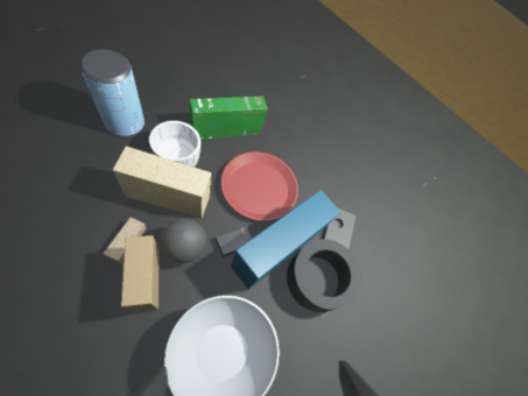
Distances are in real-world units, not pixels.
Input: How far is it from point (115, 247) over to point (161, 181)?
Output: 11.9 centimetres.
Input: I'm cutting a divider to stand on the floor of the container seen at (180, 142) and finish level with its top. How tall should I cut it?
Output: 3.9 centimetres.
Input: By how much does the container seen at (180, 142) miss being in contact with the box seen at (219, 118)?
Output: 0.7 centimetres.
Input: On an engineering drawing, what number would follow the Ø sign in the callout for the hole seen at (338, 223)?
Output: 2.0 centimetres.
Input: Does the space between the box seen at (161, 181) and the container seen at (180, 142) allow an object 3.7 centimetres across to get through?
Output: No.
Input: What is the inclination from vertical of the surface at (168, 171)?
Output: 90°.
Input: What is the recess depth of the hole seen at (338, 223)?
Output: 0.9 centimetres.
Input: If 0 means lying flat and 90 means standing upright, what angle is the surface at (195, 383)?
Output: 48°.
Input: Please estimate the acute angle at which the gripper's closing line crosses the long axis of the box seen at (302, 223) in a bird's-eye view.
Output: 39°.
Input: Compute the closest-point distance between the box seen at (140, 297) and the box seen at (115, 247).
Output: 0.7 centimetres.
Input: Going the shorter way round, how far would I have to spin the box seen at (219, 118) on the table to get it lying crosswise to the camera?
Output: 16°.
